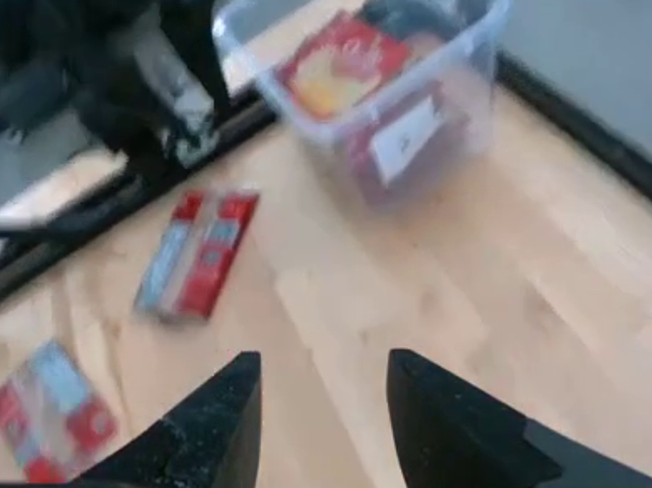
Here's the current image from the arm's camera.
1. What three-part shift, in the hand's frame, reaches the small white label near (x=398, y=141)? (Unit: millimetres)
right: 95, then up: 6, then forward: 361
